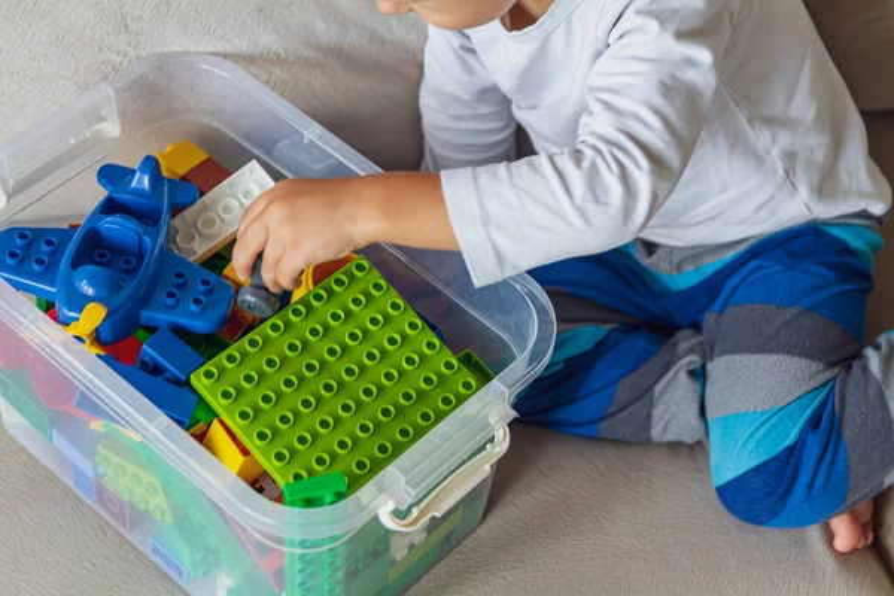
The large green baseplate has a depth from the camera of 97.5 centimetres.
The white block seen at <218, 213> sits 105.9 centimetres from the camera.
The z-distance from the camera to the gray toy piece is 100.0 centimetres.
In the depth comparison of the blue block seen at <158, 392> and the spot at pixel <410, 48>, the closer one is the blue block seen at <158, 392>.
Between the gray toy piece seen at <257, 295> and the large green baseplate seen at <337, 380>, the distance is 7.3 centimetres.
